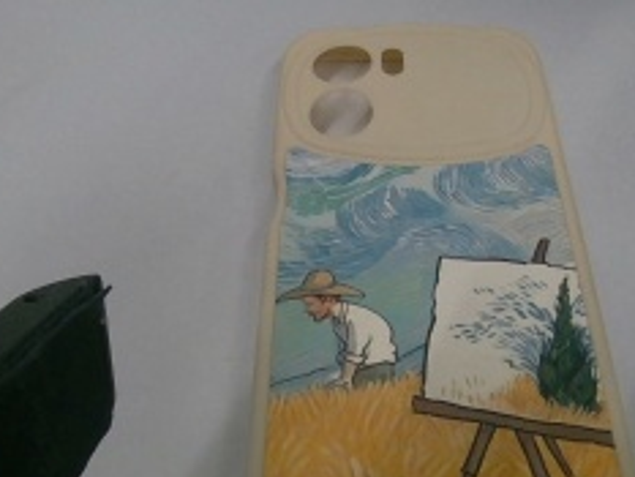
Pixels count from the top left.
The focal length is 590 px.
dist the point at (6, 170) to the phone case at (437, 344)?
approximately 0.143 meters
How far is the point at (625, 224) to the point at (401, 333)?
approximately 0.076 meters
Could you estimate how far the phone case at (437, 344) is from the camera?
approximately 0.134 meters
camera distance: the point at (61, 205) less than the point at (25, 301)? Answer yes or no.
no
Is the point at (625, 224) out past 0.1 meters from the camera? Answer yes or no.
yes
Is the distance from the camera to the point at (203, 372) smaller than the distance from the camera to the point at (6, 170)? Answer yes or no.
yes
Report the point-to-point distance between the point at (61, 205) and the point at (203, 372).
approximately 0.071 meters
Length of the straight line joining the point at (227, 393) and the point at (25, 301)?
approximately 0.072 meters
